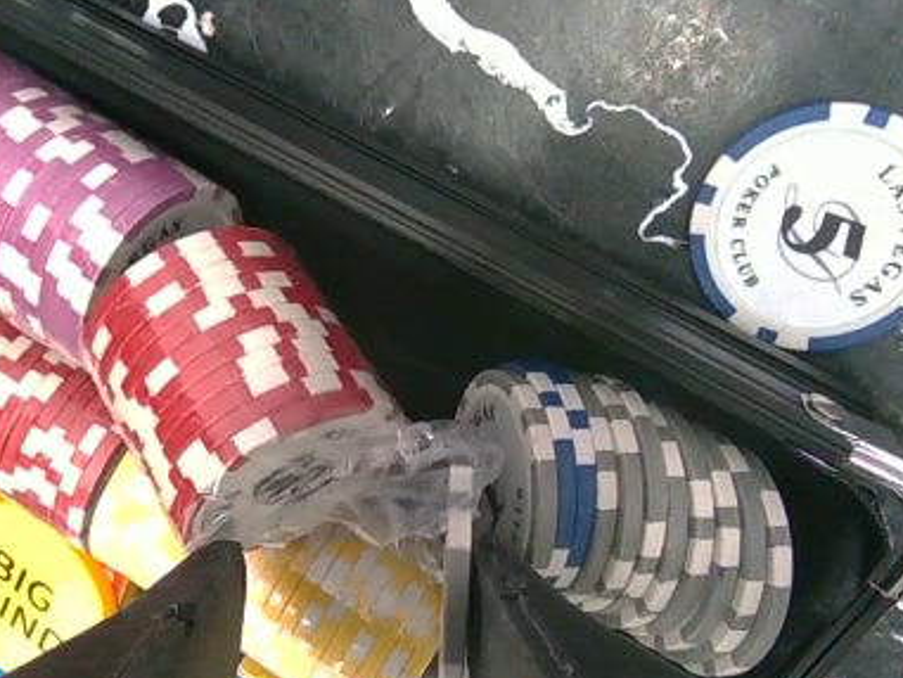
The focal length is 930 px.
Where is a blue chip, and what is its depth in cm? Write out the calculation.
Position in the image: (825, 224)
Edge pixels: (764, 121), (886, 330)
Span in the image = sqrt((886 - 764)^2 + (330 - 121)^2) = 242 px
Real span ≈ 4.0 cm
Distance = focal length * real span / span in the image = 930 * 4.0 / 242 = 15.4 cm
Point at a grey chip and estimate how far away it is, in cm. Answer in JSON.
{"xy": [458, 584], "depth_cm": 13.7}
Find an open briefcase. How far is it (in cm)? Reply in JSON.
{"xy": [596, 323], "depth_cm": 13.7}
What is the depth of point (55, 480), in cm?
17.4
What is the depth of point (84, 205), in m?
0.149
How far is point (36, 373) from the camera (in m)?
0.176
